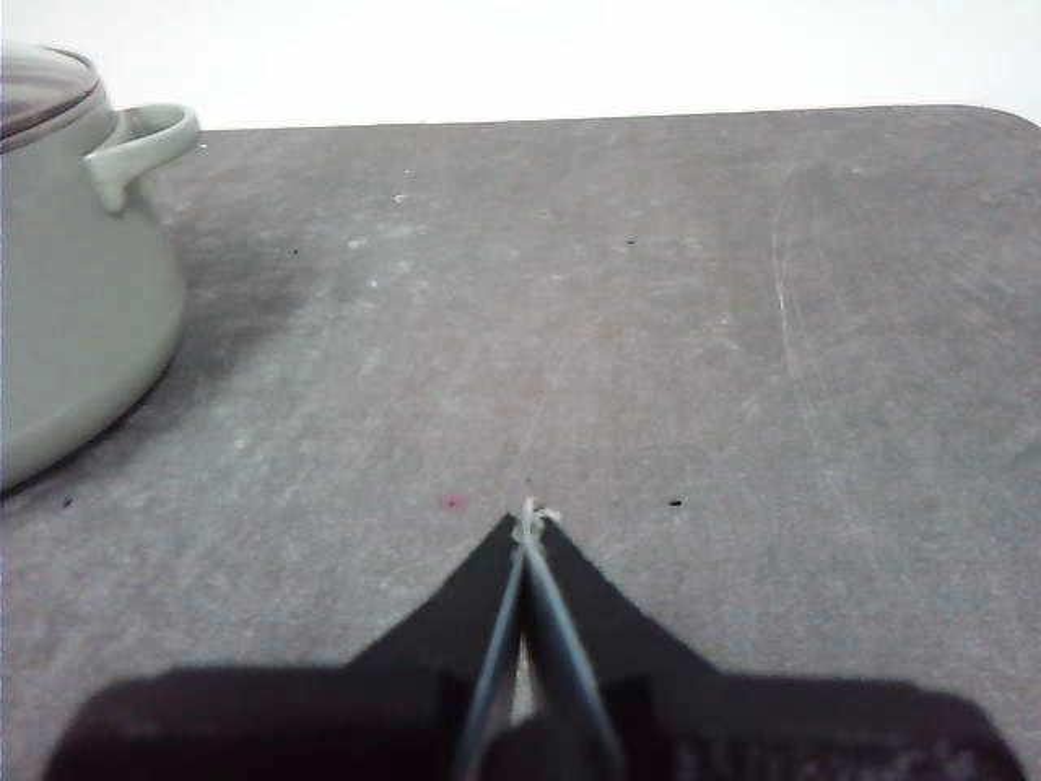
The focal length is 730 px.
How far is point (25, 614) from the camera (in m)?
0.26
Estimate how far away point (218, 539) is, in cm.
28.1
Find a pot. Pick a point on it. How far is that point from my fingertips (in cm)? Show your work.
Where the fingertips would meet: at (532, 529), depth: about 13.4 cm
Pot: at (74, 293), depth: about 28.7 cm
Ahead = object depth - fingertip depth = 28.7 - 13.4 = 15.3 cm
Right of the fingertips: about -17.9 cm
Down from the fingertips: about -6.3 cm
Straight-line distance = sqrt(ahead^2 + right^2 + down^2) = sqrt(15.3^2 + (-17.9)^2 + (-6.3)^2) = 24.4 cm
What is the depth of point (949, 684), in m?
0.22
